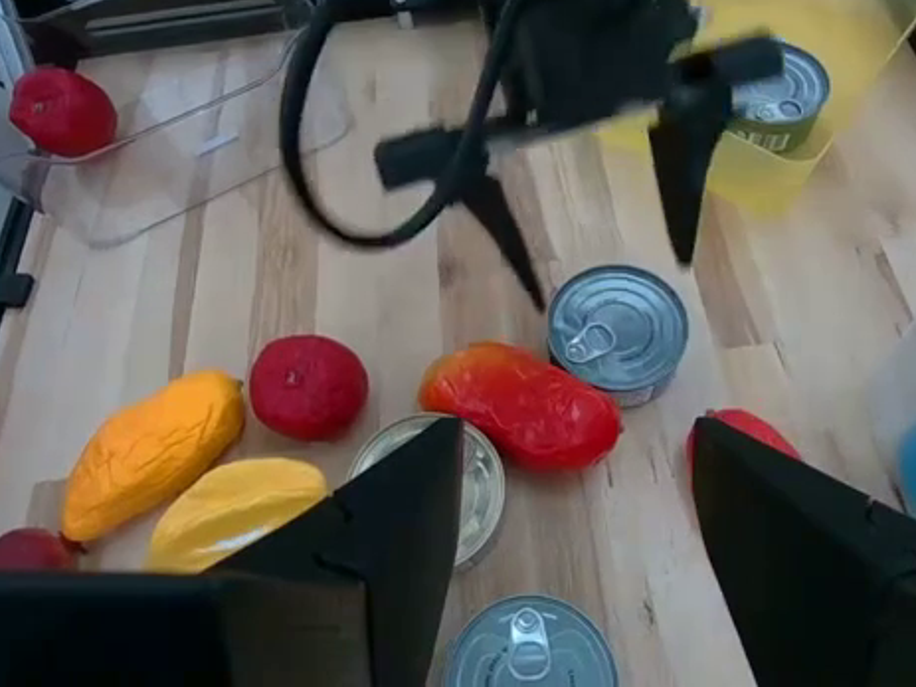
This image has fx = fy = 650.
Q: Robot self-check: advance 55 centimeters in gripper direction; still short of the silver can lid at (782,99)?
A: no
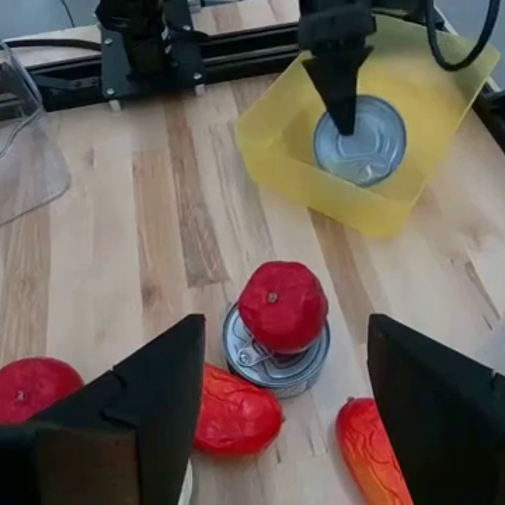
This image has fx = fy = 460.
Q: Robot self-check: advance 44 centimeters in gripper direction; still short of the red apple?
A: no
